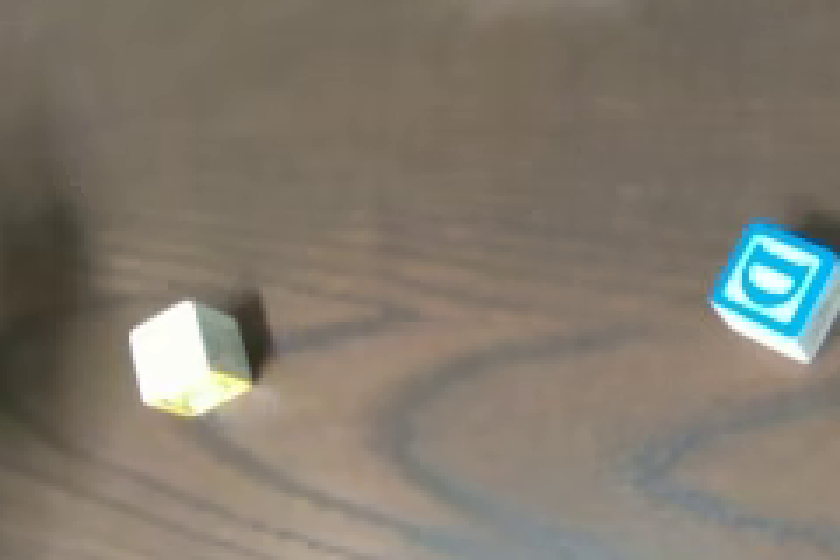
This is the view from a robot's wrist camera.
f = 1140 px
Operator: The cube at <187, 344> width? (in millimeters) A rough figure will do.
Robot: 40 millimeters
